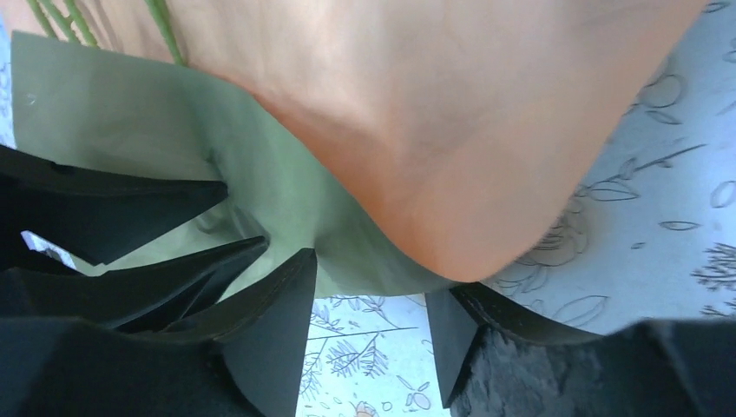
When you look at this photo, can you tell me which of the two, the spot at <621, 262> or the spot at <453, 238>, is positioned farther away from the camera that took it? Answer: the spot at <453, 238>
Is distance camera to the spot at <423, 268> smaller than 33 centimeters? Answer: yes
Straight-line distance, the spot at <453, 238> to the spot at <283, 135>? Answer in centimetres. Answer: 8.8 centimeters
